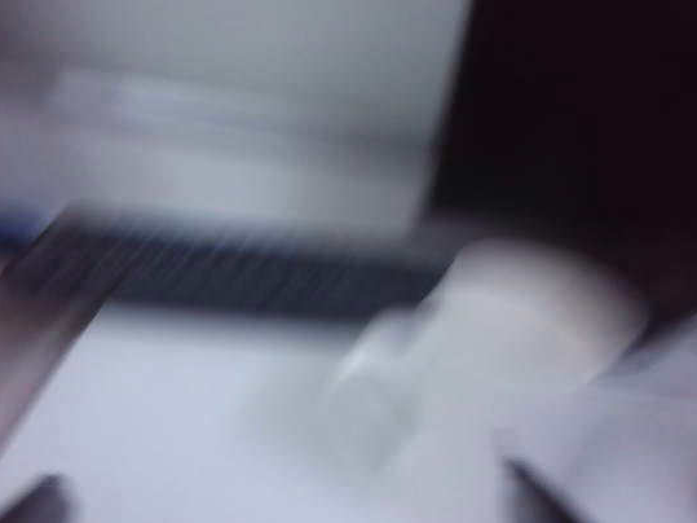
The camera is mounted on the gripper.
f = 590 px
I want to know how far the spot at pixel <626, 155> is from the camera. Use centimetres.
45
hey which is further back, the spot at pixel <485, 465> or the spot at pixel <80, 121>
spot at pixel <80, 121>
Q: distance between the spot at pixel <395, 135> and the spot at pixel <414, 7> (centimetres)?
13
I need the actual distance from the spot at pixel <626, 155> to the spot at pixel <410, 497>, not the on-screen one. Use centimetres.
30
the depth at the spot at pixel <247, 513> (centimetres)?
30
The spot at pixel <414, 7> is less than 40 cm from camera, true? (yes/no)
No
